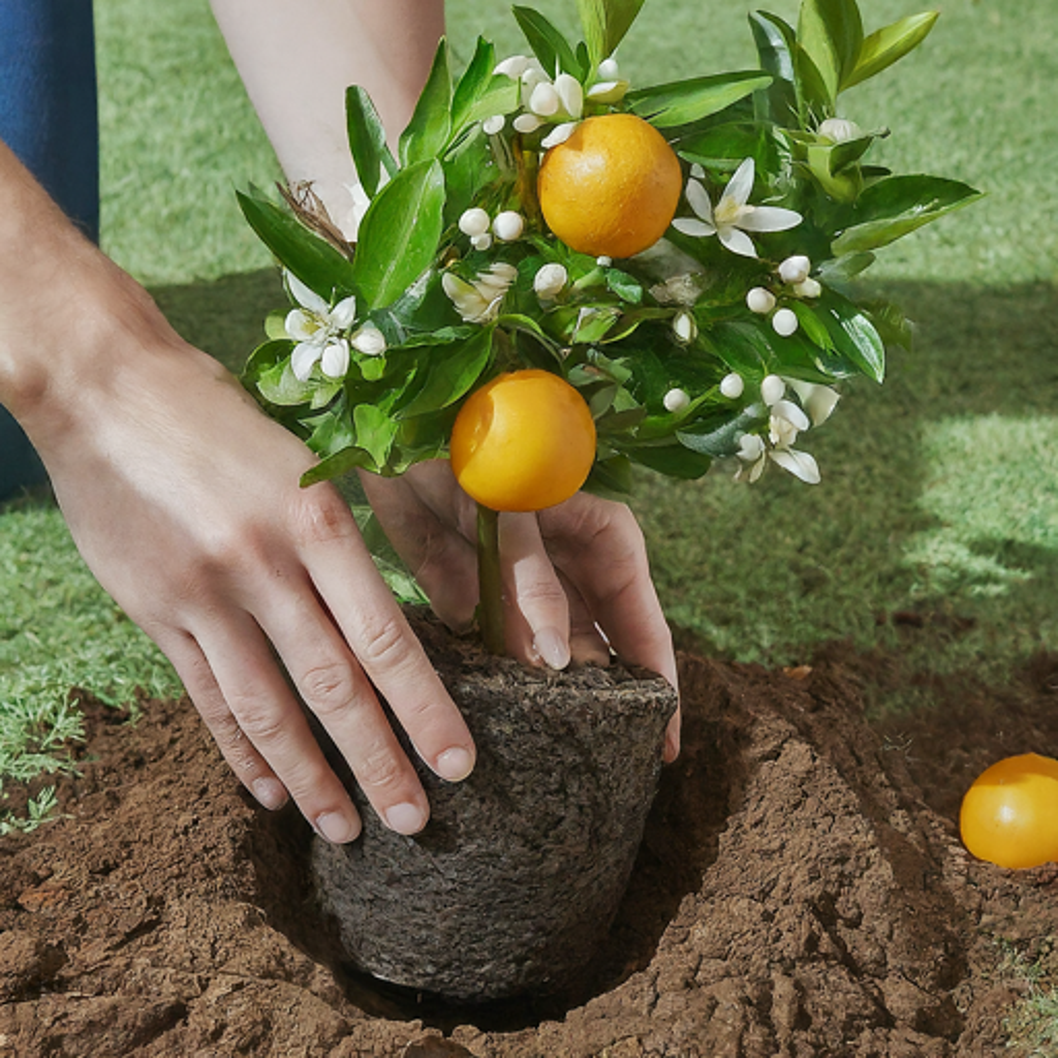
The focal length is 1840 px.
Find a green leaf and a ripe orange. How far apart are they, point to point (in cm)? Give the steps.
Green leaf: at (399, 234), depth ~ 61.0 cm
Ripe orange: at (610, 187), depth ~ 58.4 cm
Difference across the image ~ 6.9 cm
Depth difference = 61.0 - 58.4 = 2.6 cm
Straight-line distance = sqrt(difference across the image**2 + depth difference**2) = sqrt(6.9**2 + 2.6**2) = 7.4 cm
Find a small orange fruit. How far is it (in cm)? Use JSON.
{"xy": [523, 443], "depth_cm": 61.3}
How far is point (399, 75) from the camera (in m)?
0.853
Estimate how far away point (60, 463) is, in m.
0.680
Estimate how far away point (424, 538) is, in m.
0.798
